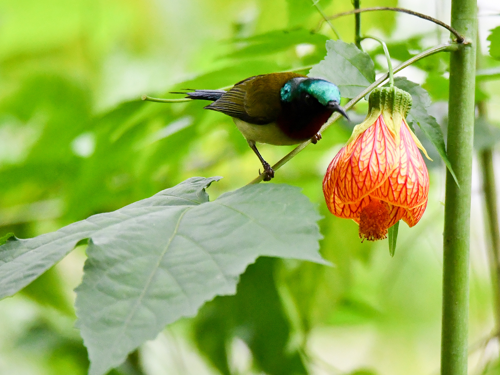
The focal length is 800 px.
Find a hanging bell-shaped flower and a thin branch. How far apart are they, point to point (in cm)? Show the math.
Hanging bell-shaped flower: pixel (380, 168), depth ≈ 38.8 cm
Thin branch: pixel (356, 100), depth ≈ 38.1 cm
Difference across the image ≈ 3.5 cm
Depth difference = 38.8 - 38.1 = 0.7 cm
Distance = √(difference across the image² + depth difference²) = √(3.5² + 0.7²) = 3.6 cm
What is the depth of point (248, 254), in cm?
33.5
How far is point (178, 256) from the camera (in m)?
0.341
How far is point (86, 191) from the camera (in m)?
0.550
